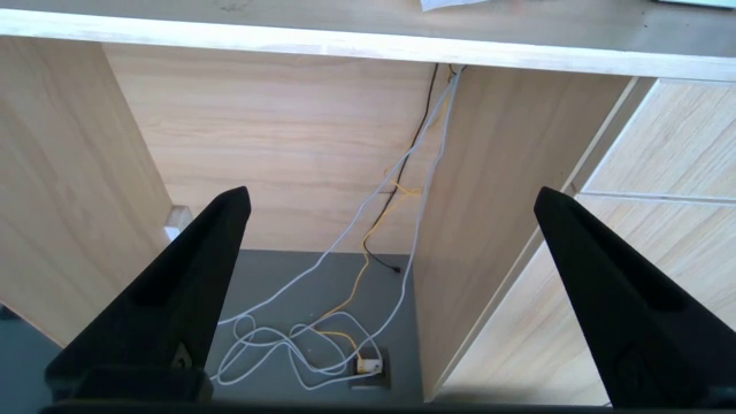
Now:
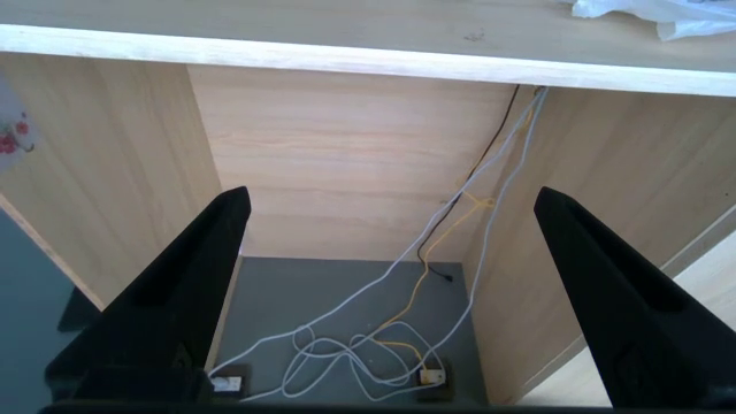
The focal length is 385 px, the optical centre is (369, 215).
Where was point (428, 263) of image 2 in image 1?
[377, 255]
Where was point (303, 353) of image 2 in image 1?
[241, 342]
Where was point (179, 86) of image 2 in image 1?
[94, 71]
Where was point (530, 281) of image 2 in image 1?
[449, 268]
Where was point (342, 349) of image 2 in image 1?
[281, 338]
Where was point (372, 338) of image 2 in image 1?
[312, 328]
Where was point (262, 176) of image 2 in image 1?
[198, 166]
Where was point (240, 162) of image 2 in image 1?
[174, 152]
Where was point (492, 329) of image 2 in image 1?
[427, 319]
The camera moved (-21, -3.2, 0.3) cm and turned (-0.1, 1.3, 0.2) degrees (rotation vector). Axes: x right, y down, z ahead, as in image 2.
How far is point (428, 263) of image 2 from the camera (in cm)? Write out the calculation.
Same point in image 1: (377, 255)
Lens distortion: small
Corrected for the turn = (377, 255) rotated by (0.1, -1.3, -0.2) degrees = (368, 254)
Parallax in x = 368 - 428 = -60 px
Pixels from centre = 368 - 369 = -1 px
Depth = (focal length * move right - pixels from centre * move ahead) / parallax = (385 * (-21) - (-1) * 0.3) / (-60) = (-8085 - (-0.3)) / (-60) = -8084.7 / (-60) = 134.7 cm
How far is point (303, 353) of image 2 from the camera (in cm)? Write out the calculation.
Same point in image 1: (241, 342)
Lens distortion: small
Corrected for the turn = (241, 342) rotated by (0.1, -1.3, -0.2) degrees = (232, 343)
Parallax in x = 232 - 303 = -71 px
Pixels from centre = 232 - 369 = -137 px
Depth = (focal length * move right - pixels from centre * move ahead) / parallax = (385 * (-21) - (-137) * 0.3) / (-71) = (-8085 - (-41.1)) / (-71) = -8043.9 / (-71) = 113.3 cm
